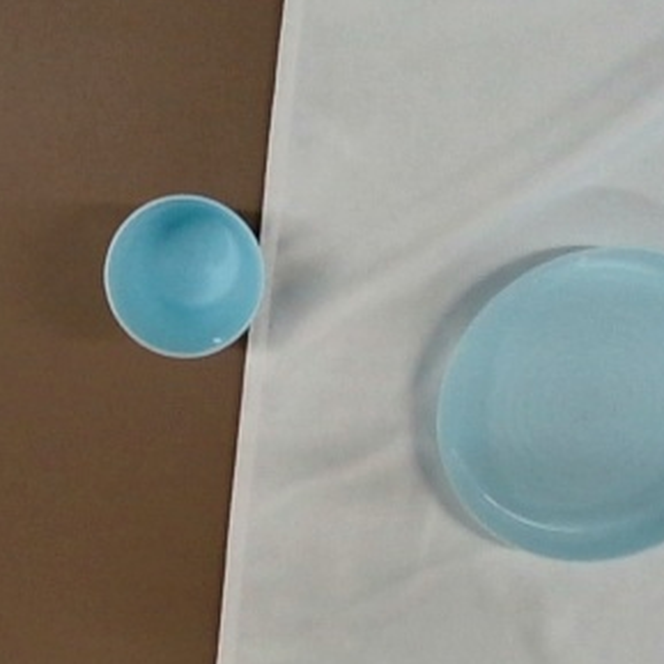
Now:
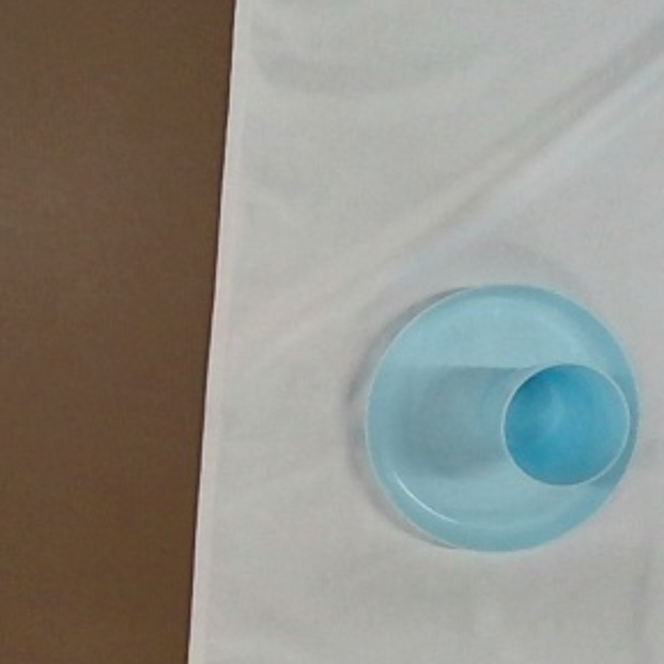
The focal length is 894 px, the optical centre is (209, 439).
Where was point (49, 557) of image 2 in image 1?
[55, 553]
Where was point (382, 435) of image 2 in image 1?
[454, 422]
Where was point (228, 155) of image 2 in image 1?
[281, 70]
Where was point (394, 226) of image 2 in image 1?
[484, 167]
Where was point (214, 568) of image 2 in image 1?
[248, 569]
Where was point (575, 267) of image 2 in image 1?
out of view
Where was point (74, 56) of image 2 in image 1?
out of view
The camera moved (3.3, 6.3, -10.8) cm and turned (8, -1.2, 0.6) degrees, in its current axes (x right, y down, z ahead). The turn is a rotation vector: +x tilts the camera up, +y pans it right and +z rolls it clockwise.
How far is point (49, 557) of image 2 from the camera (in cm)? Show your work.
Match in image 1: (55, 553)
Lens distortion: small
Without the rotation = (55, 553) rotated by (-8, 1.2, -0.6) degrees = (72, 684)
Parallax in y = 684 - 557 = 127 px
Pixels from centre = 684 - 439 = 245 px
Depth = (focal length * move down - pixels from centre * move ahead) / parallax = (894 * 6.3 - 245 * (-10.8)) / 127 = (5632.2 - (-2646)) / 127 = 8278.2 / 127 = 65.2 cm
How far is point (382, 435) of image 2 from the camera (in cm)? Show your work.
Match in image 1: (454, 422)
Lens distortion: small
Without the rotation = (454, 422) rotated by (-8, 1.2, -0.6) degrees = (477, 545)
Parallax in y = 545 - 435 = 110 px
Pixels from centre = 545 - 439 = 106 px
Depth = (focal length * move down - pixels from centre * move ahead) / parallax = (894 * 6.3 - 106 * (-10.8)) / 110 = (5632.2 - (-1144.8)) / 110 = 6777 / 110 = 61.6 cm
